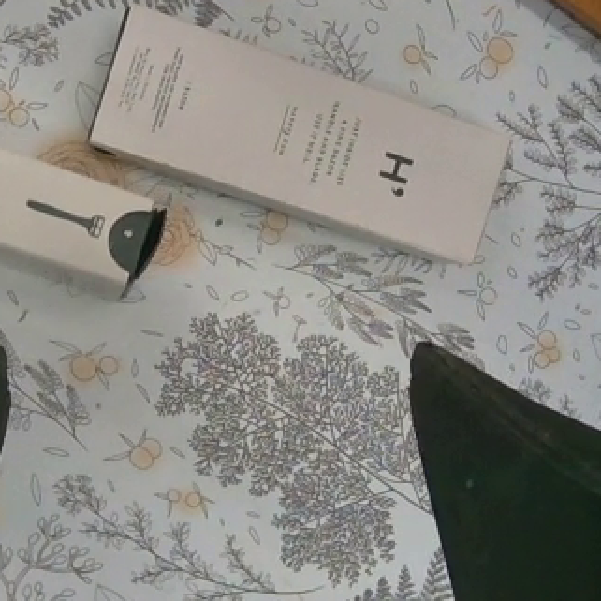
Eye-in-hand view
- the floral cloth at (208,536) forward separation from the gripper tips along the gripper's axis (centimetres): 3.9
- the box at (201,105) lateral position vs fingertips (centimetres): left 0.5
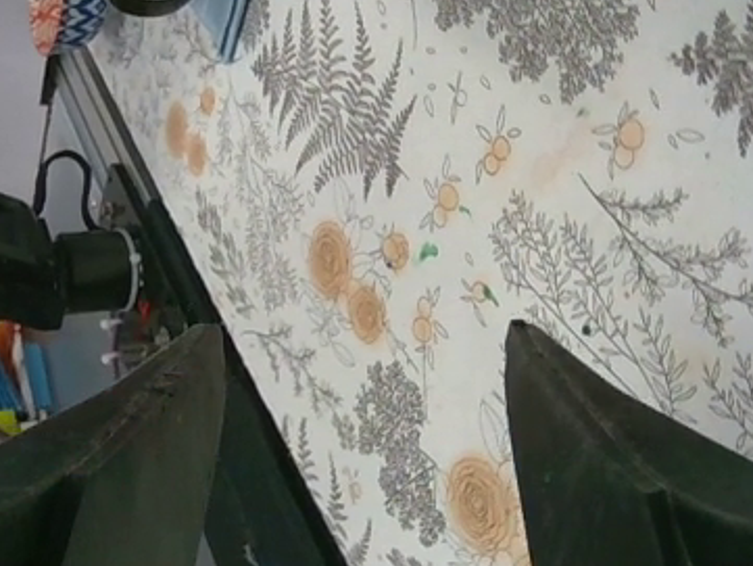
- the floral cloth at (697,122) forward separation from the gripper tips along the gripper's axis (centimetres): 10.8
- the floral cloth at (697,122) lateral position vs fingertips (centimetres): right 10.1
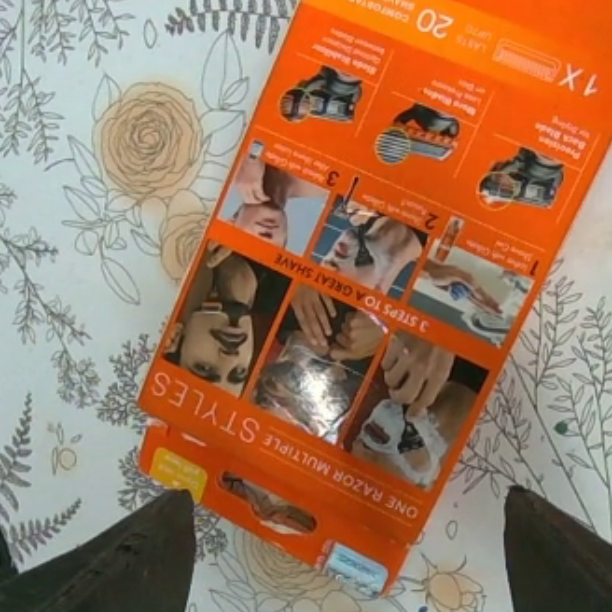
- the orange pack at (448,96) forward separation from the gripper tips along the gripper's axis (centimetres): 11.8
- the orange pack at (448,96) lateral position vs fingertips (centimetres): right 2.7
